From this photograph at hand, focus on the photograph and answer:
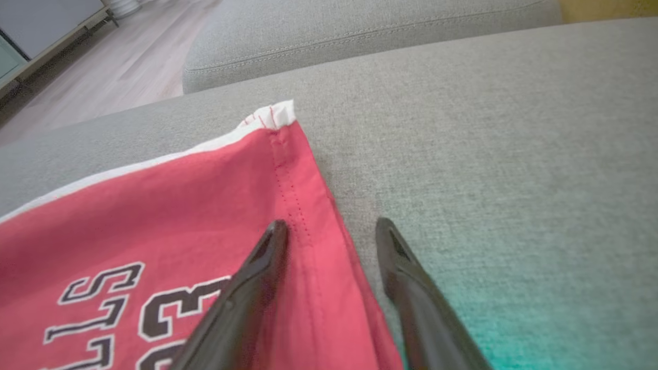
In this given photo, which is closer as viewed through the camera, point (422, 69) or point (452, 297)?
point (452, 297)

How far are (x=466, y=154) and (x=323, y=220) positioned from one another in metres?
0.072

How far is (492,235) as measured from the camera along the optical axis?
3.66 inches

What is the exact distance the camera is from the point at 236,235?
106mm

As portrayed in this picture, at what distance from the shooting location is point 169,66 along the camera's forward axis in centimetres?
135.9

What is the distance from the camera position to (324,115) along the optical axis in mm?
161

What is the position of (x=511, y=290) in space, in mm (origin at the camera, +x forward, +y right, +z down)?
(80, 59, 34)

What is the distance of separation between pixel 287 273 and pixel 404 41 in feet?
1.182

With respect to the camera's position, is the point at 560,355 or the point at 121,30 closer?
the point at 560,355

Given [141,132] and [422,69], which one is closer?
[422,69]

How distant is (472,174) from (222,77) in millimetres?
384

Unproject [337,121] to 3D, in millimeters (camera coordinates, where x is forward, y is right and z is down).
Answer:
(154, 5, -36)

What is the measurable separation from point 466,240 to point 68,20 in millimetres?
2841

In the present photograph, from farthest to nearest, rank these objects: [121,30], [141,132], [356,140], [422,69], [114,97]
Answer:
[121,30]
[114,97]
[141,132]
[422,69]
[356,140]

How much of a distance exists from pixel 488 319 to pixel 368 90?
0.467 feet

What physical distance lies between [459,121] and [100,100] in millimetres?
1709

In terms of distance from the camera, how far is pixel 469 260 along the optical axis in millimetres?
88

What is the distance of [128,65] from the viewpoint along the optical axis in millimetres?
1523

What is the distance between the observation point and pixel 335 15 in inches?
14.51

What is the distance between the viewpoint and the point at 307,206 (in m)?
0.108

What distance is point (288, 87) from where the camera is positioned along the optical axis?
0.200 meters

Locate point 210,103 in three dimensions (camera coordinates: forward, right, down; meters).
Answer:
(0.211, -0.094, -0.065)

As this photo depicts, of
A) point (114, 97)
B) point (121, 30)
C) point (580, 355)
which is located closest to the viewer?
point (580, 355)
